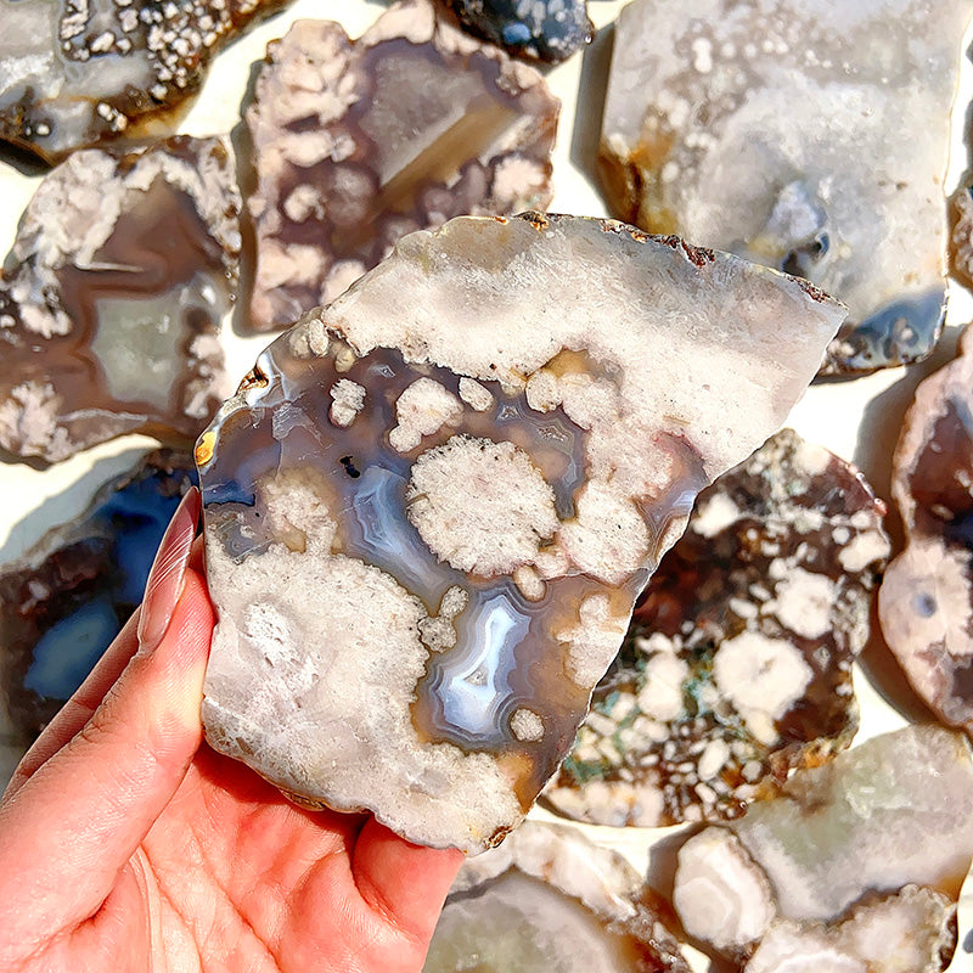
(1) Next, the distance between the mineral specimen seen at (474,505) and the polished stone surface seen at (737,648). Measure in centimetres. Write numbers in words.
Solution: eight centimetres
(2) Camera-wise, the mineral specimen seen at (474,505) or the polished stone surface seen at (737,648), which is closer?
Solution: the mineral specimen
